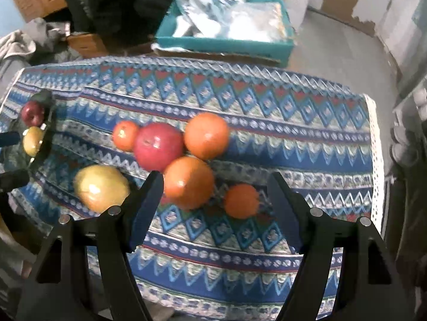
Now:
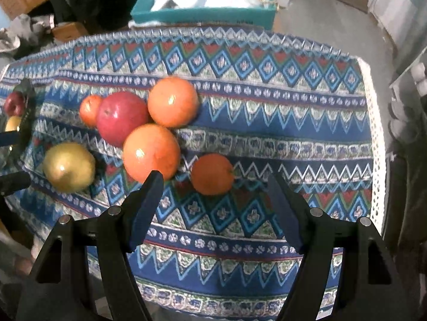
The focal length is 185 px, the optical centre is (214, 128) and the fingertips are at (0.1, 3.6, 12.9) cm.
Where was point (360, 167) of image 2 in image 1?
[361, 194]
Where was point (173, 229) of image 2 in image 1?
[204, 246]
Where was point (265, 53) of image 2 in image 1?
[286, 92]
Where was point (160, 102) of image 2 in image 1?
[198, 137]
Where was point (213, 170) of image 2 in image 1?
[243, 197]
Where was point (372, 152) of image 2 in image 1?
[372, 181]
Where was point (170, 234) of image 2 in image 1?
[200, 251]
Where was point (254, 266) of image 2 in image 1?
[271, 277]
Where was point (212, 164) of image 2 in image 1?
[243, 193]
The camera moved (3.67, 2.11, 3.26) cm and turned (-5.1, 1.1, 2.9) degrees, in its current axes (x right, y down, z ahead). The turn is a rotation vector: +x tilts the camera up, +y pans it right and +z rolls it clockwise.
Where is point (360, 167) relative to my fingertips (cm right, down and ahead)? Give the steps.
In image 1: (361, 194)
Lens distortion: too large to triangulate
Estimated depth ≈ 18.6 cm
Right of the camera ≈ 19.5 cm
Down from the camera ≈ 5.2 cm
From the fingertips = (right, down, depth) − fingertips = (19.5, 5.2, 18.6) − (0.1, 3.6, 12.9) = (19.4, 1.6, 5.7) cm
If I closed now, would that point be between the fingertips? no
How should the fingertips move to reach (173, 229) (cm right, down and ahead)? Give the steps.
In image 1: (204, 246)
Lens distortion: too large to triangulate
Estimated depth ≈ 18.9 cm
Right of the camera ≈ -4.8 cm
Down from the camera ≈ 11.8 cm
From the fingertips = (right, down, depth) − fingertips = (-4.8, 11.8, 18.9) − (0.1, 3.6, 12.9) = (-4.9, 8.2, 6.0) cm
If I closed now, would that point be between the fingertips? no
